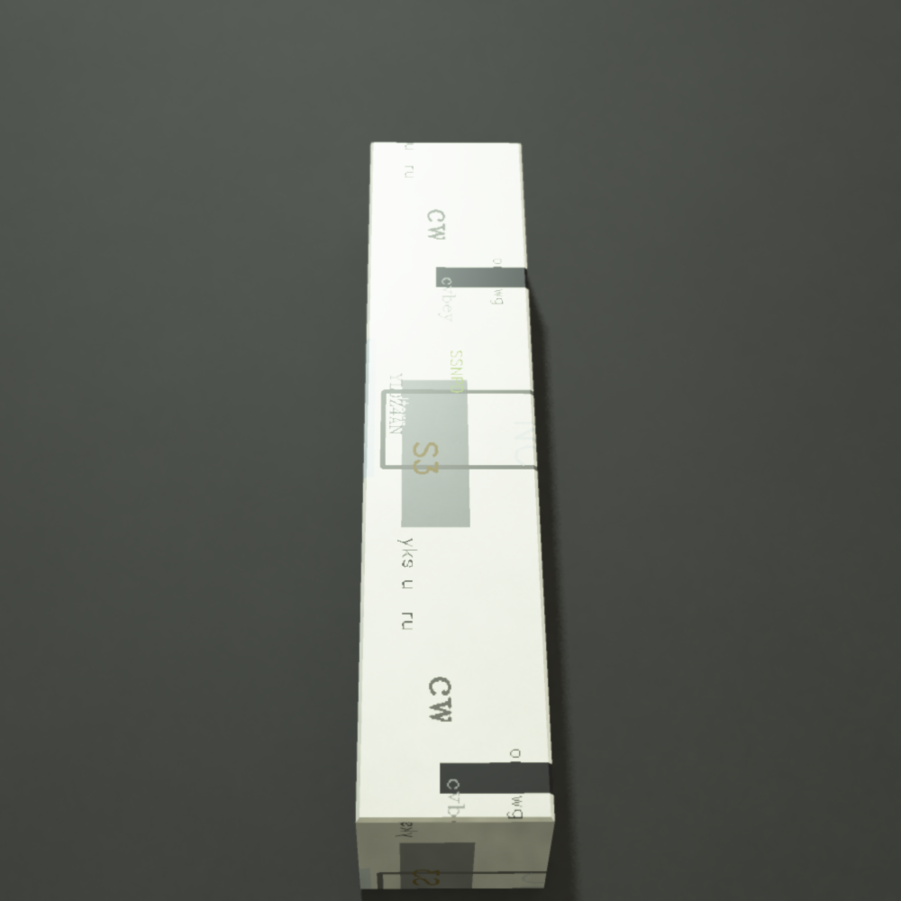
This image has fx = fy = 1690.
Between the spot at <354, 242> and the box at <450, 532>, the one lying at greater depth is the spot at <354, 242>.
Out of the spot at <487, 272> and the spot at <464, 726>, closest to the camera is the spot at <464, 726>.
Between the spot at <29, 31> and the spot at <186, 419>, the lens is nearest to the spot at <186, 419>.
